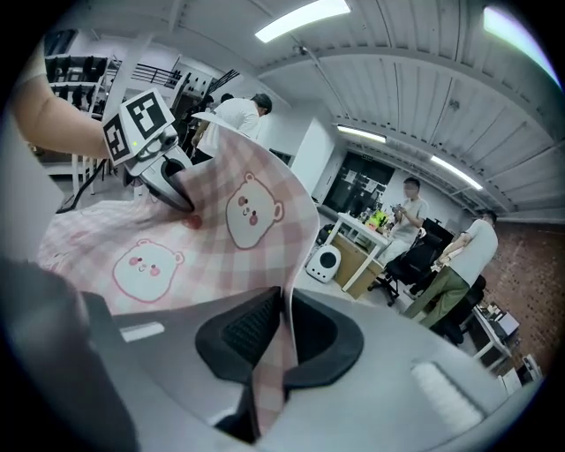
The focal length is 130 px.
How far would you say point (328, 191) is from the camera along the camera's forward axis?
472.9cm

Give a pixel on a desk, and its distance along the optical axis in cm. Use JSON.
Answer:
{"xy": [372, 237], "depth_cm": 118.5}

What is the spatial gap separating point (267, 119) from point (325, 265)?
4.029 m

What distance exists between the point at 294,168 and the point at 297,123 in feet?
3.577

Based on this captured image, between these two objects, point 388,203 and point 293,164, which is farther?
point 388,203

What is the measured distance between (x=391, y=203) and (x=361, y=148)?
192.2 cm

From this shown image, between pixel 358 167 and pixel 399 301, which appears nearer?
pixel 399 301

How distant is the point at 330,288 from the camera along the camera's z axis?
1375 millimetres

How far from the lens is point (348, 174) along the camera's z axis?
422.0 centimetres

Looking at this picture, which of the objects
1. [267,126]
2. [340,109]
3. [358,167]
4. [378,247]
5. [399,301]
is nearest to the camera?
[378,247]

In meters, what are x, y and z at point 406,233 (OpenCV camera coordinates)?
(1.547, 0.116, 1.390)

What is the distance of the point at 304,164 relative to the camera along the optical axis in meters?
3.127

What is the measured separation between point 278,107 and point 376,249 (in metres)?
4.082

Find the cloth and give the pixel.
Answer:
(177, 239)

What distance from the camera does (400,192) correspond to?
3199 millimetres

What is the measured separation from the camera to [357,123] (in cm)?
247.6

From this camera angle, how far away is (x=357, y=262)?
1.362m

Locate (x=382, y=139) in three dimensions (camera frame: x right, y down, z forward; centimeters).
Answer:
(185.8, -165.3, 200.3)

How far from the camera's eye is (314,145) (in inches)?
116.99
